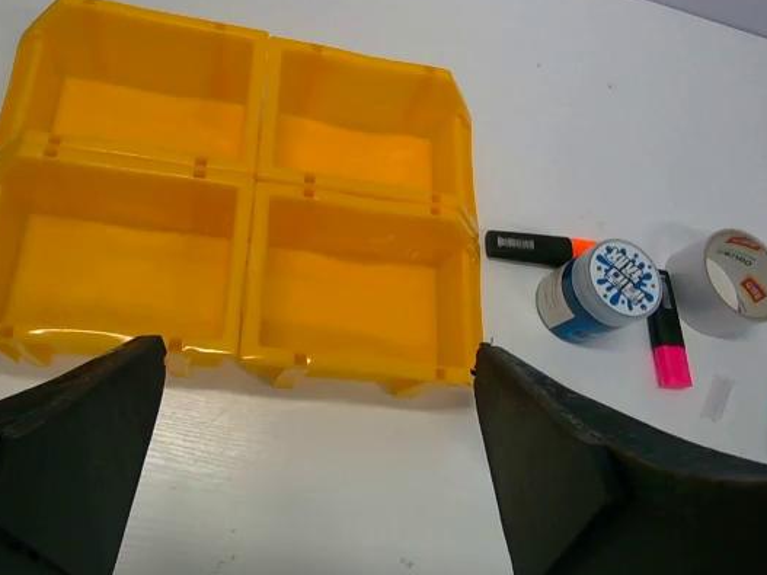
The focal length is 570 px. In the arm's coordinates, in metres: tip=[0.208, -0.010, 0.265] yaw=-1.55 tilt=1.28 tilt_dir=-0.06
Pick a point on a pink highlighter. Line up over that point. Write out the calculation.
Pink highlighter: at (674, 374)
Spot straight below the gripper: (238, 453)
Offset right in the image: about 0.348 m
Offset up in the image: about 0.070 m
Image right, in the arm's axes = (cos(yaw), sin(yaw)) = (cos(-1.55), sin(-1.55)) = (0.021, -1.000)
Image up, in the arm's axes = (-sin(yaw), cos(yaw)) = (1.000, 0.021)
Move = offset right * image right + offset up * image up = 0.348 * (0.021, -1.000) + 0.070 * (1.000, 0.021) = (0.077, -0.347) m
Goal = tip + move = (0.208, -0.010) + (0.077, -0.347) = (0.285, -0.357) m
Distance to move = sqrt(0.077^2 + (-0.347)^2) = 0.355 m
Lined up before moving (within 0.02 m)? 0.355 >= 0.02, so no
